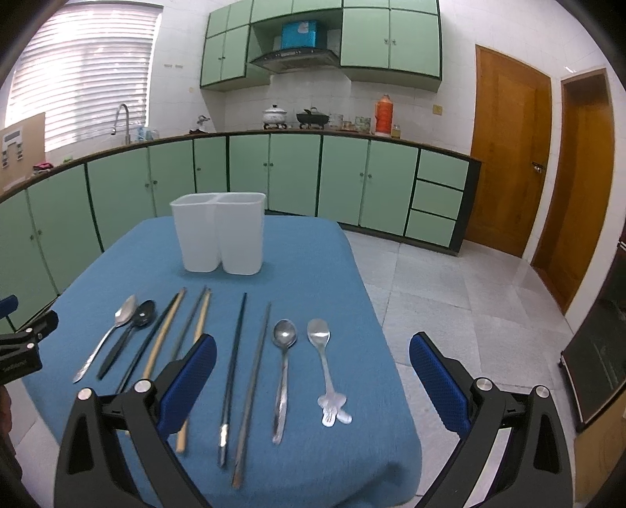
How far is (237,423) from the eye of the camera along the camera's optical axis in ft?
0.58

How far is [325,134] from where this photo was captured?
1.62m

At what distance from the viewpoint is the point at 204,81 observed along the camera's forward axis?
5.888 feet

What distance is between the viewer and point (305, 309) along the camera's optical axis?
0.32 m

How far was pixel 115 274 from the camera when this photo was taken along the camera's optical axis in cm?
35.1

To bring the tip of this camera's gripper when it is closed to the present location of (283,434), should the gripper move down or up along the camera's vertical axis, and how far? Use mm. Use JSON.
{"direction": "down", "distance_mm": 110}

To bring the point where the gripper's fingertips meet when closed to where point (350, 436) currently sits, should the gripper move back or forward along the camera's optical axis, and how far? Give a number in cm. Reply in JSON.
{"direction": "forward", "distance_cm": 4.5}

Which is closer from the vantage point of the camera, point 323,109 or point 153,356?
point 153,356

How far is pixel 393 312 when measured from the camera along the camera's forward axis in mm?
1105

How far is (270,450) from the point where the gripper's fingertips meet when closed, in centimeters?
12.7

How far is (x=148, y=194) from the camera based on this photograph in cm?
134.1

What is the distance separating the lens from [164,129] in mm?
1705

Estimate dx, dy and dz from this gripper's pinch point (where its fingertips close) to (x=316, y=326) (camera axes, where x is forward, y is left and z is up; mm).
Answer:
(154, -4, -34)

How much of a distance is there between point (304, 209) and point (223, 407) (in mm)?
1915

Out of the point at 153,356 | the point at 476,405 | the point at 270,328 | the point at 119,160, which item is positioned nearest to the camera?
the point at 476,405

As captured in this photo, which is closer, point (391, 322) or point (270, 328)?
point (270, 328)

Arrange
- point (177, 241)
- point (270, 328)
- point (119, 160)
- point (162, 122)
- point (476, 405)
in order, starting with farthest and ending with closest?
point (162, 122) → point (119, 160) → point (177, 241) → point (270, 328) → point (476, 405)

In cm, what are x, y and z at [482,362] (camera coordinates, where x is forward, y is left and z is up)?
(81.2, -75.7, -42.4)

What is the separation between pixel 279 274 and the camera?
0.39 meters

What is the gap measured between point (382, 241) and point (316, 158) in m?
0.82

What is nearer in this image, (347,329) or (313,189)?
(347,329)

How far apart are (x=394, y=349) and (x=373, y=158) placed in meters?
1.30

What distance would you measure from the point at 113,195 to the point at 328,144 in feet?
5.12

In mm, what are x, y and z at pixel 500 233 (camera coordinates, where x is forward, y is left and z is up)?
(1855, -1887, 343)

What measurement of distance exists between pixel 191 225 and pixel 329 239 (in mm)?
295

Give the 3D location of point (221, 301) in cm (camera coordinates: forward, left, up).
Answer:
(32.2, 12.9, -4.8)

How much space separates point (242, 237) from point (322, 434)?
0.28m
